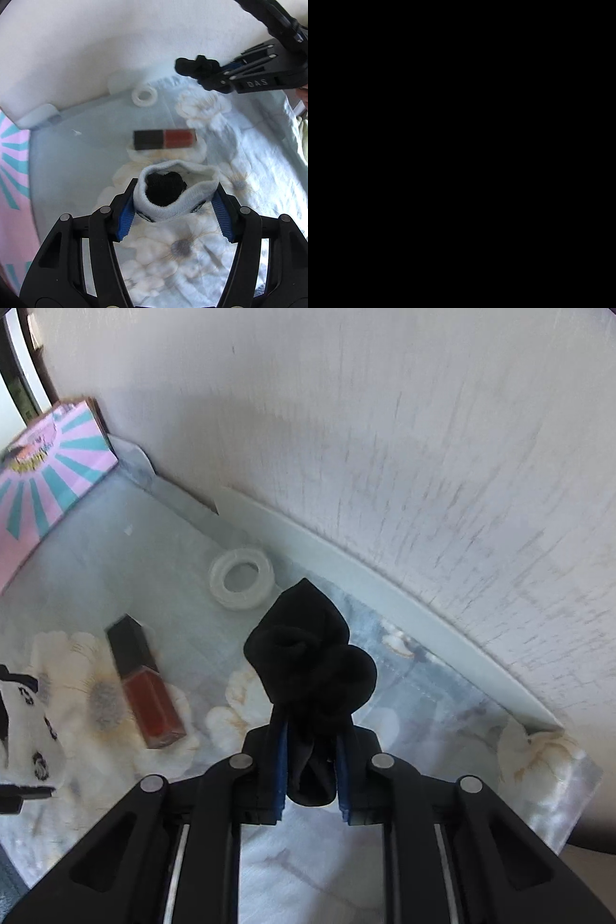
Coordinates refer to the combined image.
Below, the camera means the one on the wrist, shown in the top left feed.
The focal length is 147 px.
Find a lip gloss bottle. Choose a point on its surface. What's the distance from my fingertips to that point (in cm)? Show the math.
Where the fingertips would meet: pixel (175, 187), depth: about 13.1 cm
Lip gloss bottle: pixel (164, 140), depth: about 20.0 cm
Ahead = object depth - fingertip depth = 20.0 - 13.1 = 6.9 cm
Right of the fingertips: about -1.5 cm
Down from the fingertips: about -4.8 cm
Total distance = sqrt(ahead^2 + right^2 + down^2) = sqrt(6.9^2 + (-1.5)^2 + (-4.8)^2) = 8.5 cm
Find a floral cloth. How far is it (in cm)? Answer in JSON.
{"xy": [258, 166], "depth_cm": 22.1}
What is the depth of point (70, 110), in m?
0.204
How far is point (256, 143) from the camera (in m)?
0.241
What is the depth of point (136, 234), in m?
0.162
